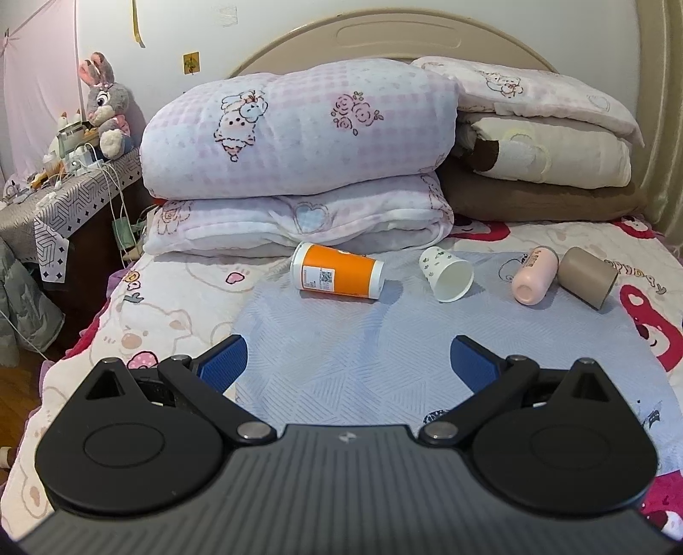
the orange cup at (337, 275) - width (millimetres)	68
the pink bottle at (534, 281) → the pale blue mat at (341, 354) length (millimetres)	311
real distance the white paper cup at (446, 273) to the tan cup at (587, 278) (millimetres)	253
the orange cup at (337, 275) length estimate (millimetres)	139
